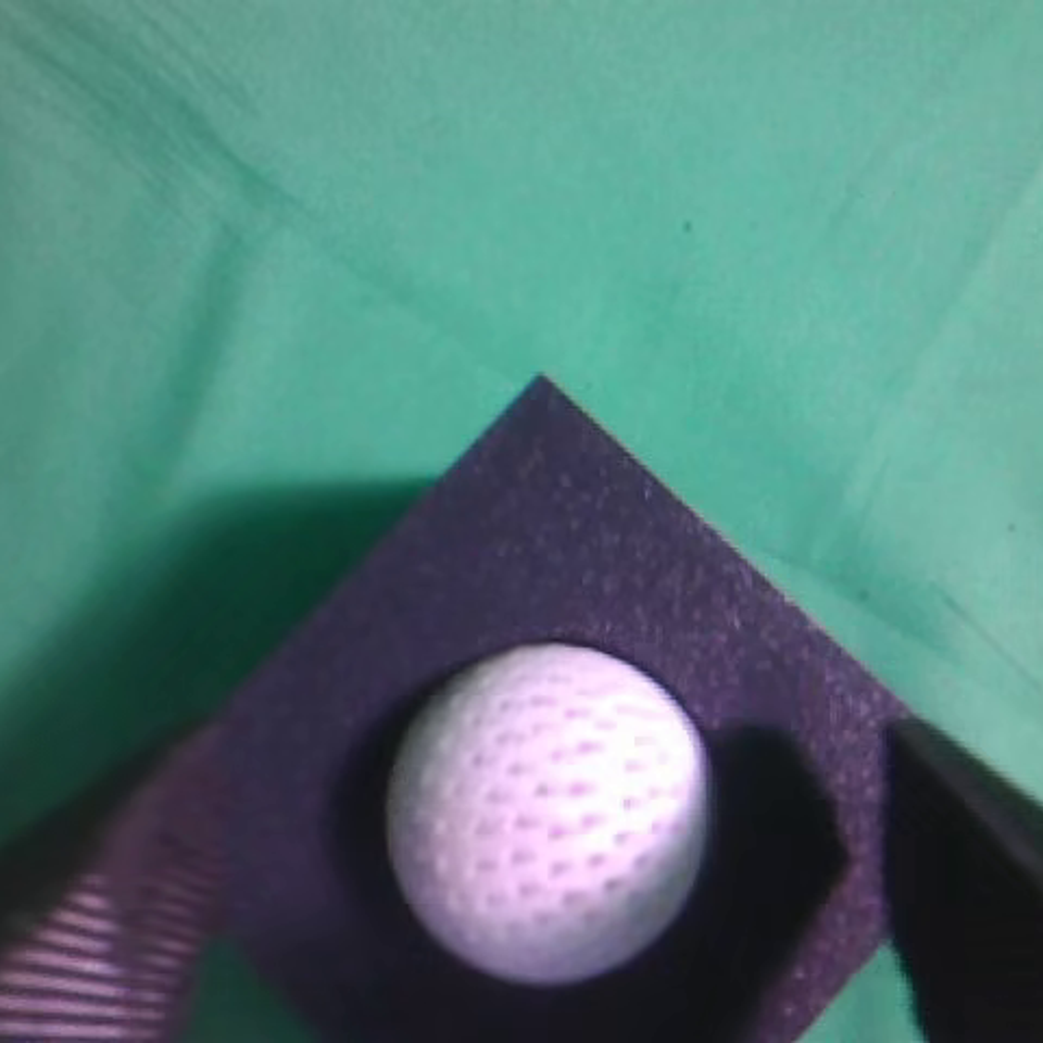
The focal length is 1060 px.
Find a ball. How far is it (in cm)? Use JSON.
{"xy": [544, 811], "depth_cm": 12.4}
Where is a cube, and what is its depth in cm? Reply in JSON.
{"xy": [570, 546], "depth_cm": 14.2}
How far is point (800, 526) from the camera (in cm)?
22.8
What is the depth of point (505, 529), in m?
0.142
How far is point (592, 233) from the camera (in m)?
0.241
